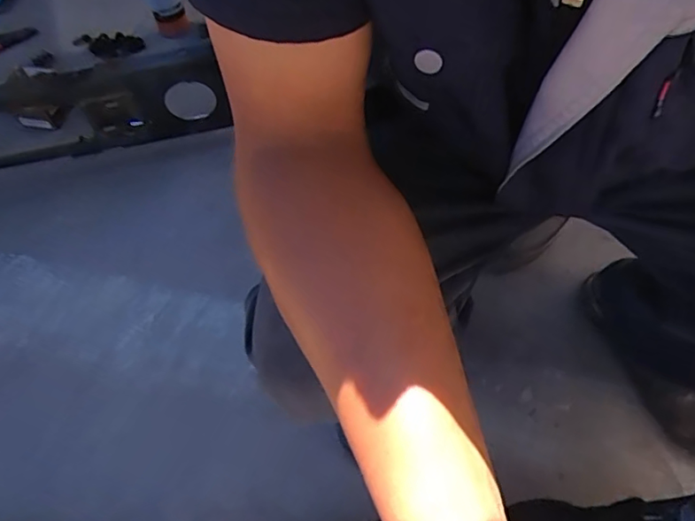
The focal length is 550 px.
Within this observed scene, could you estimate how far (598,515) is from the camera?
544 millimetres

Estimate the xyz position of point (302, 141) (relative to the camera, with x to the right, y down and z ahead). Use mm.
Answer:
(-22, -59, 272)

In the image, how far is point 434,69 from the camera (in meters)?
0.27

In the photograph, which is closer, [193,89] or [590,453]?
[590,453]

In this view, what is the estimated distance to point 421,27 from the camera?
0.801 ft

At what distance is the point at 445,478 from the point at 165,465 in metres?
0.59

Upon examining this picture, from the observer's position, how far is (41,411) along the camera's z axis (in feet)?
2.44

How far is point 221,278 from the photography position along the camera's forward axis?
0.85m

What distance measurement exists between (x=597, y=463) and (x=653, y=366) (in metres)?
0.14

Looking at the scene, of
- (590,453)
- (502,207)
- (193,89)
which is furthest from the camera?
(193,89)

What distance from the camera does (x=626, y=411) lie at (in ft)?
2.31

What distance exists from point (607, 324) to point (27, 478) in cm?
76.3

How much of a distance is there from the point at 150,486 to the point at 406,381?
582 mm

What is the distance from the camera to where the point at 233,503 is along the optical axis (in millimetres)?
682

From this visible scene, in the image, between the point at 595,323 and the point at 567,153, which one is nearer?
the point at 567,153

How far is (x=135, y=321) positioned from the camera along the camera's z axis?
808mm

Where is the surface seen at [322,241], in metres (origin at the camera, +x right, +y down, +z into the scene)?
(-0.012, -0.009, 0.266)

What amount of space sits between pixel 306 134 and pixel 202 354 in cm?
58.4

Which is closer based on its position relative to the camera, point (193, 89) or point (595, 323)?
point (595, 323)

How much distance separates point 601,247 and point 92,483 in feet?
2.51

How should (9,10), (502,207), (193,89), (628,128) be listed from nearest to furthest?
(628,128), (502,207), (193,89), (9,10)

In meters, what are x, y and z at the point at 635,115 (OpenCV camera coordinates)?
(0.142, -0.072, 0.265)

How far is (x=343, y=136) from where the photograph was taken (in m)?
0.29
